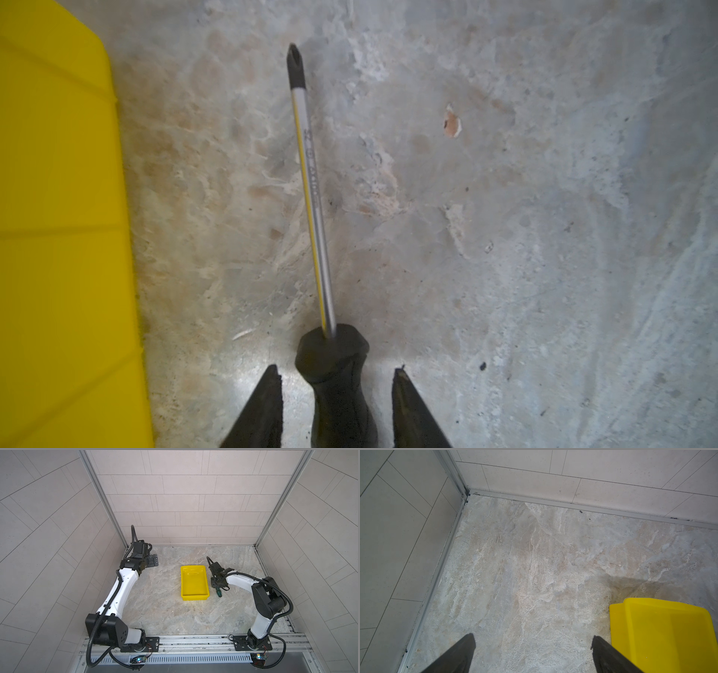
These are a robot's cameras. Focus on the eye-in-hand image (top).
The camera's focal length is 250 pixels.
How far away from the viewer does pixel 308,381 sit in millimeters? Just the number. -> 92
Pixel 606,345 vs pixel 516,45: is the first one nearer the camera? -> No
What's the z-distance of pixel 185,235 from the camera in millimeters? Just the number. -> 103
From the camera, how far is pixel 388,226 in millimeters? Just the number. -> 109
